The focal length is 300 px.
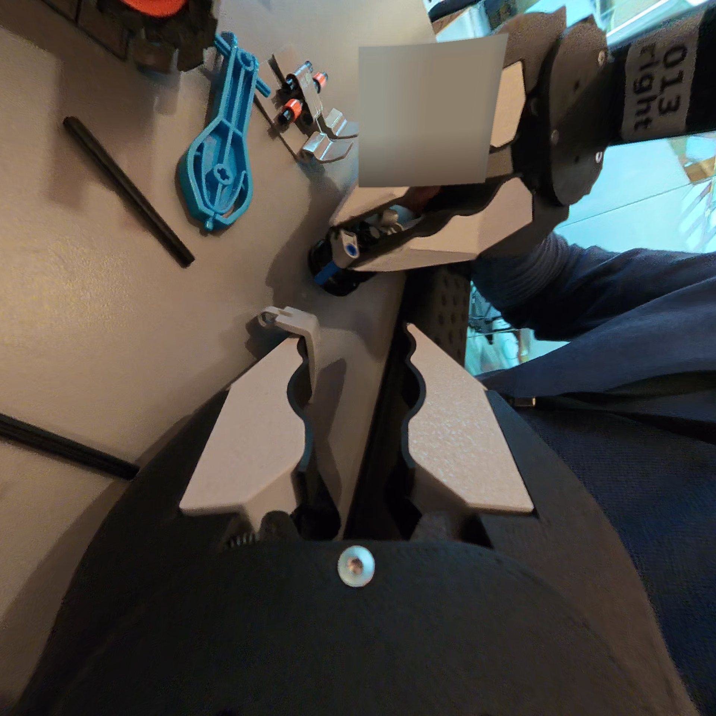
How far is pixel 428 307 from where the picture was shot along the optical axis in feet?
0.759

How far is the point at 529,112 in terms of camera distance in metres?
0.137

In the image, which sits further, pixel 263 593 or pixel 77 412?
pixel 77 412

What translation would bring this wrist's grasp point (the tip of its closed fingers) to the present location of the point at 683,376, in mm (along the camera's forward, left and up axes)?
(74, -245, -29)

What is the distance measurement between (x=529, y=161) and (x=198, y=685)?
0.208 metres

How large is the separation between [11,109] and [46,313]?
0.181 feet

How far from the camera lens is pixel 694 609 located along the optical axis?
16.2 cm

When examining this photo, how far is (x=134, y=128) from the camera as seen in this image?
104mm

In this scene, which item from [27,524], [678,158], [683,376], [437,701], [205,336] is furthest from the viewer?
[678,158]

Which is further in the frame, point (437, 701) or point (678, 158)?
point (678, 158)

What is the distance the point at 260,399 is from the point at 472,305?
3215 millimetres

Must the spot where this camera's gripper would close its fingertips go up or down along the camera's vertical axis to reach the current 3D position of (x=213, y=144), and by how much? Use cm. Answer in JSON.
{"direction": "up", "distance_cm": 7.0}

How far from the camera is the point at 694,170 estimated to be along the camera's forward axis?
2.548 metres

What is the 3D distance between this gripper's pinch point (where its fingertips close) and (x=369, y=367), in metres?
0.047

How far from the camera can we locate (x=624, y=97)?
0.146m

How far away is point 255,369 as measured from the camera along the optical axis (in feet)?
0.332

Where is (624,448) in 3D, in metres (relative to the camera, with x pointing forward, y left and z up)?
(0.211, -0.187, -0.063)

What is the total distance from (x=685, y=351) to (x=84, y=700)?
0.354m

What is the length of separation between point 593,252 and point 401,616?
46.1 centimetres

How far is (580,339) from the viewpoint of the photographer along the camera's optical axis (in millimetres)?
305

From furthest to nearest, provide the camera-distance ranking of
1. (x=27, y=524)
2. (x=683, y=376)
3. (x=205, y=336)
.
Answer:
1. (x=683, y=376)
2. (x=205, y=336)
3. (x=27, y=524)

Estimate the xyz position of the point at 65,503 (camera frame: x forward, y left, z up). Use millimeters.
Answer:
(79, 77, -38)

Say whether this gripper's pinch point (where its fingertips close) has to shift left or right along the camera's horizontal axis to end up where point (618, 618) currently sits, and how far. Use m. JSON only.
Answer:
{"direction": "right", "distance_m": 0.040}

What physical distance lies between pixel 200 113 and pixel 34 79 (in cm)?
5.2

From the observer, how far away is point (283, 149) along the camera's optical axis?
159 mm

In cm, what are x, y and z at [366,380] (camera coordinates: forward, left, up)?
(18.9, -0.6, -1.4)

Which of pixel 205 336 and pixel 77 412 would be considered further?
pixel 205 336
